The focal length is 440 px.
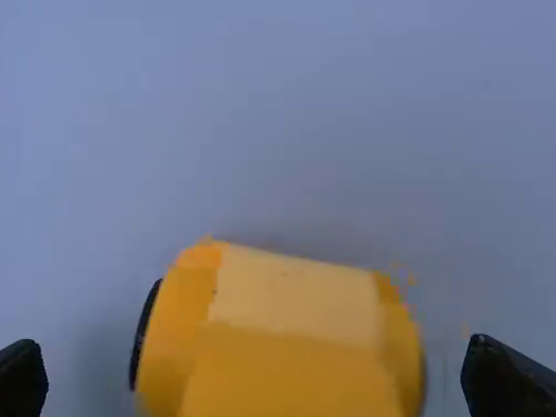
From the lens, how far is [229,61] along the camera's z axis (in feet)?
0.42

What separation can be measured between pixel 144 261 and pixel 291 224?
4.2cm

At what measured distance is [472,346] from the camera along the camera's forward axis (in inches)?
3.74

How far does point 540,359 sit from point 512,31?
0.10 m

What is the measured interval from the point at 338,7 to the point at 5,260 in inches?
4.80

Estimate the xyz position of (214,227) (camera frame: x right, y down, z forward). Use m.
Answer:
(-0.018, 0.005, 0.121)

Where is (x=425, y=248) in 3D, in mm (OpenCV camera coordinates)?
(41, 11, 126)

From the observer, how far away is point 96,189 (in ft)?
0.39

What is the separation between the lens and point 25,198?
0.380 feet

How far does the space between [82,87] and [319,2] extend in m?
0.08

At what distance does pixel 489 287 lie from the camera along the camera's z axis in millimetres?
125

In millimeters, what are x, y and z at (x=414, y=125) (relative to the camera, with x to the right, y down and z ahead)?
(41, -25, 133)

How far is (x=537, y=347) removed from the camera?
12.4 centimetres

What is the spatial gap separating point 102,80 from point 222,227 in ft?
0.18

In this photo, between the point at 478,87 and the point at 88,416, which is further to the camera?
the point at 478,87

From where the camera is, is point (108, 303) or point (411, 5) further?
point (411, 5)

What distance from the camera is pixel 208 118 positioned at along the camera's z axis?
127 millimetres

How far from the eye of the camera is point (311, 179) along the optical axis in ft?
0.41

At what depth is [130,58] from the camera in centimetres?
12.7

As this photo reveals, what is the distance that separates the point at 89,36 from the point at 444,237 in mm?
120
